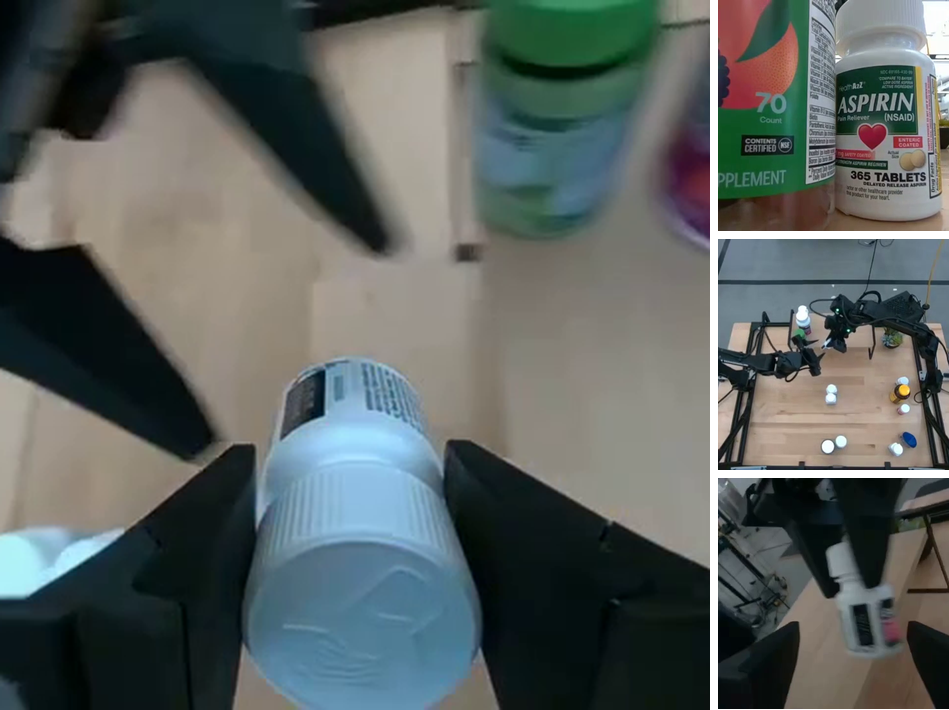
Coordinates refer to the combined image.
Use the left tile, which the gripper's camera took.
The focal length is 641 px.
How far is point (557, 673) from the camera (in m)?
0.068
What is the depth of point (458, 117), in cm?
42.0
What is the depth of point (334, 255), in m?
0.408
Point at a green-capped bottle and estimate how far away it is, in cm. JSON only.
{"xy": [557, 103], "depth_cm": 16.6}
